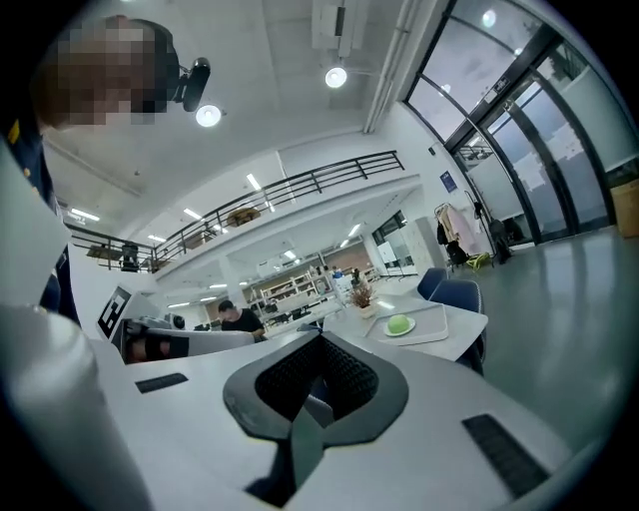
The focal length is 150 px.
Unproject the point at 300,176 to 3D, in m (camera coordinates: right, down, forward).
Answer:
(-0.507, -2.129, 3.479)

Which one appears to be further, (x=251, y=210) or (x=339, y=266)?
(x=339, y=266)

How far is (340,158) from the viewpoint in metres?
3.789

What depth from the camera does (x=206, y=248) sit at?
3.058 m

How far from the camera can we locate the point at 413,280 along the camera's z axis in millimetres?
4478

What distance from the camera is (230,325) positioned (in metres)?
1.543

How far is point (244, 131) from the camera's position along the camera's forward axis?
9.568ft

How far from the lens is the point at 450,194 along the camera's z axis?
269.0 cm

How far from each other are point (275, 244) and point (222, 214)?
1831 millimetres

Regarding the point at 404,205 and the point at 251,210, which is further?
the point at 404,205

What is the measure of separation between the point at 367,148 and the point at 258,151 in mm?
3206

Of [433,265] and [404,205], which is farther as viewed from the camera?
[404,205]

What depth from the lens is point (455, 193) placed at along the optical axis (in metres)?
2.542

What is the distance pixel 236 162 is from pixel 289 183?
179.1 centimetres

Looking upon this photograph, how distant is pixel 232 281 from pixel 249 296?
2.828ft

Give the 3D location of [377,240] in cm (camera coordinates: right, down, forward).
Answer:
(249.2, -91.2, 627.7)

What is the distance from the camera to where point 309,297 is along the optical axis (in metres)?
3.163

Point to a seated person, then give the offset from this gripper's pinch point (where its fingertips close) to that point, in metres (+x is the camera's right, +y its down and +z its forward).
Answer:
(235, 317), offset (-0.980, 0.606, 1.456)
